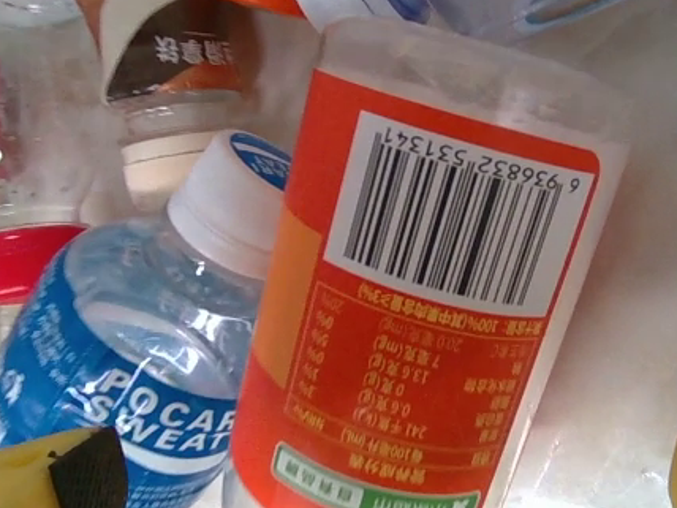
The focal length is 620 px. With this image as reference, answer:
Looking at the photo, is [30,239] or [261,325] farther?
[30,239]

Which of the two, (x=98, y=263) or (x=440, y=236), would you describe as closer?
(x=440, y=236)

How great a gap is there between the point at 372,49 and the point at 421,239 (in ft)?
0.10

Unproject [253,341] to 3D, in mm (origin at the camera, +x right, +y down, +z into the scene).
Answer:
(-15, 16, 117)

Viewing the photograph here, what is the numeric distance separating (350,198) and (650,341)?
0.258ft

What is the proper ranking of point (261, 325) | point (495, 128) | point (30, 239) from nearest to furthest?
point (495, 128), point (261, 325), point (30, 239)

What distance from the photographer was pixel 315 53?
0.17 m

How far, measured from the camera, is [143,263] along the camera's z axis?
14.2cm

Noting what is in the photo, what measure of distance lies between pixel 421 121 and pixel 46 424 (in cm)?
10.3

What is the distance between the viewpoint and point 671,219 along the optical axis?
0.411 ft

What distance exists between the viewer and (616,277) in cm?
13.2

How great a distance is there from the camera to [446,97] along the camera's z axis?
8.7cm

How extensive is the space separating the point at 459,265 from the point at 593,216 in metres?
0.03

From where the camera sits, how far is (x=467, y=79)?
0.09 m

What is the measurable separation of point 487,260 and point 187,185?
7.5 centimetres

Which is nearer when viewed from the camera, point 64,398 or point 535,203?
point 535,203

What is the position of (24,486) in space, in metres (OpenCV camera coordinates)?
(-0.036, 0.027, 0.077)

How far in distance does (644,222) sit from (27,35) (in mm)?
230

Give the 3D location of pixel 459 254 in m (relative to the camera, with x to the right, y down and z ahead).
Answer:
(0.018, 0.000, 0.090)

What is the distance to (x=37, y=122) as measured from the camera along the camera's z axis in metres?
0.24

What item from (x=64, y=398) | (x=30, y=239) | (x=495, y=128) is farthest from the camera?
(x=30, y=239)

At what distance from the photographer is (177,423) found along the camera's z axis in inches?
5.35

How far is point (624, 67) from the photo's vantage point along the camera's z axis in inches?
5.06
